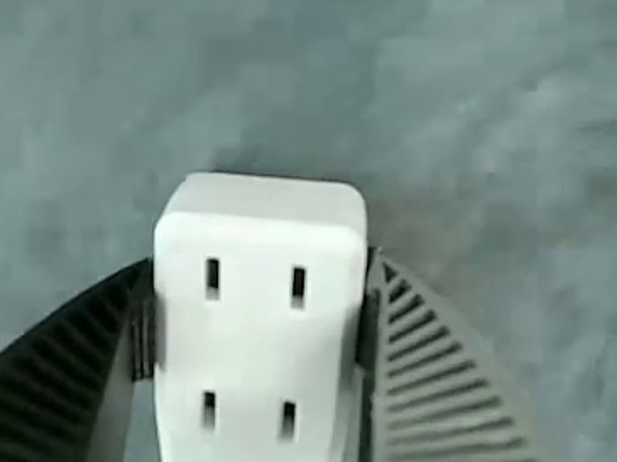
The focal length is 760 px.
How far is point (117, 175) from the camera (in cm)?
12.4
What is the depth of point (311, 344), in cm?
11.3
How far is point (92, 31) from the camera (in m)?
0.115
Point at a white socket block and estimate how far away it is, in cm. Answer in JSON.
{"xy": [259, 258], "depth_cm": 10.8}
